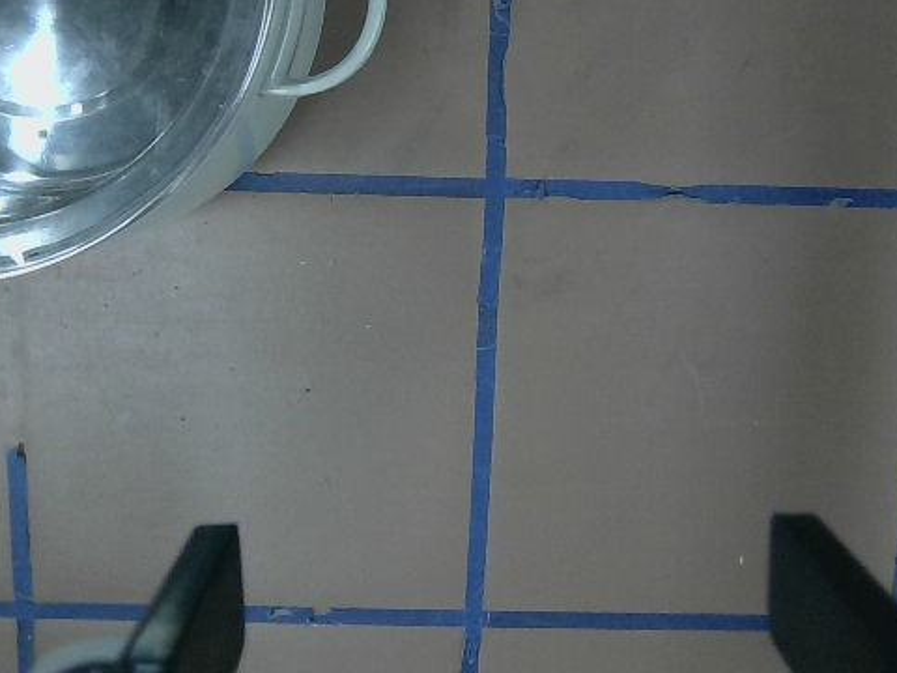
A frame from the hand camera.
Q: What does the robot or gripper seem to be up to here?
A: It seems to be hovering with its jaws open over a taped surface, near a round metal container.
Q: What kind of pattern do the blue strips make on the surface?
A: A grid of crossing lines
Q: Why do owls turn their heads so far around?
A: Owls turn their heads so far because their eyes are fixed in place and can barely move in their sockets.
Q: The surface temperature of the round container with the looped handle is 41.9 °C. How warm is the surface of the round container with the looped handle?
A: 41.9 °C
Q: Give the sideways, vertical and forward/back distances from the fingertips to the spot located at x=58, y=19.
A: Left: 0.167 meters, up: 0.119 meters and forward: 0.209 meters
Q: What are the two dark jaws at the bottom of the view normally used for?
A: Gripping and holding objects
